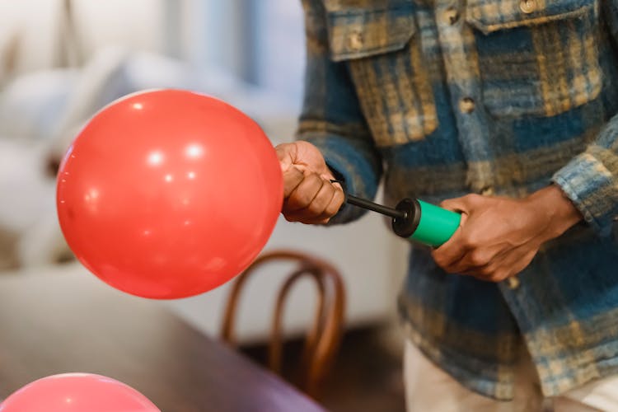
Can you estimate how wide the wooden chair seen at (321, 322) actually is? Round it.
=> 42 centimeters.
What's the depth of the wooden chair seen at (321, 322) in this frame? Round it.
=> 400 centimeters.
